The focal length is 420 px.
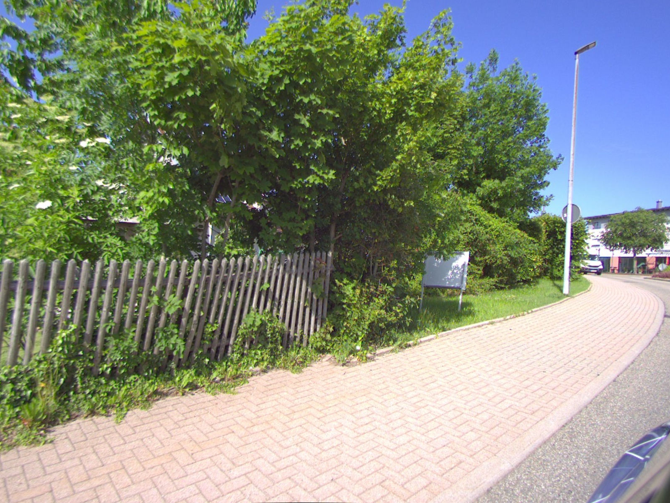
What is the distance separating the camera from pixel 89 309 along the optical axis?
3609 millimetres

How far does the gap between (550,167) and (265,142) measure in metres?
14.4

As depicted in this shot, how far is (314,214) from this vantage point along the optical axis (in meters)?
5.40

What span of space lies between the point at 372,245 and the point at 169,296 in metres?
3.14

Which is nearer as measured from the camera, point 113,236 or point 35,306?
point 35,306

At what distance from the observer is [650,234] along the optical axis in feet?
180

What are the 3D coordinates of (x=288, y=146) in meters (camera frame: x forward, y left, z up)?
(4.56, 0.52, 1.11)

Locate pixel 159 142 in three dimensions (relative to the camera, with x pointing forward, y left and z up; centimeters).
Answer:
(371, 162, 97)

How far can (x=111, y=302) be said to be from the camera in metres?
3.37

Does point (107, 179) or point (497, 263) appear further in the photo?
point (497, 263)

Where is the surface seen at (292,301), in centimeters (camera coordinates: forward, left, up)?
(497, 52, -57)

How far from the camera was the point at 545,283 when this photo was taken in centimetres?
1661

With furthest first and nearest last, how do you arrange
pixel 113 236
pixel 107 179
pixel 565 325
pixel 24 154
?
pixel 565 325 > pixel 113 236 > pixel 24 154 > pixel 107 179

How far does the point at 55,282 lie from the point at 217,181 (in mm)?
1825

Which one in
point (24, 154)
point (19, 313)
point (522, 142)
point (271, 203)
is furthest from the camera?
point (522, 142)

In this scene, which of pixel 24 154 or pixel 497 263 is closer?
pixel 24 154

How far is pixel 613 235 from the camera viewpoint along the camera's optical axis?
57049 mm

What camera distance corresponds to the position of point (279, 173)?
14.8 feet

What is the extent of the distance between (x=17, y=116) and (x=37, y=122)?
186mm

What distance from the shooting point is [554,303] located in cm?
1095

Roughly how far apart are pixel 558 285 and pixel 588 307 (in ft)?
17.7

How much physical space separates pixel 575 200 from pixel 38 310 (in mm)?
14582

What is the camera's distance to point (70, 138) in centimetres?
423
